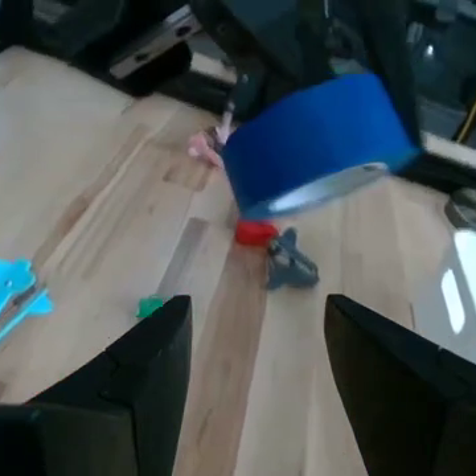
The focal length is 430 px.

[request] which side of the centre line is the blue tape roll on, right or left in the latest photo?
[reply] Right.
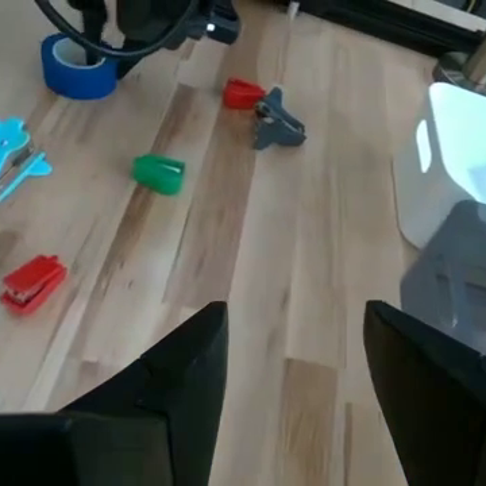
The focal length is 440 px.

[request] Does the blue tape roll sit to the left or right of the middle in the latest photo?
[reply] Left.
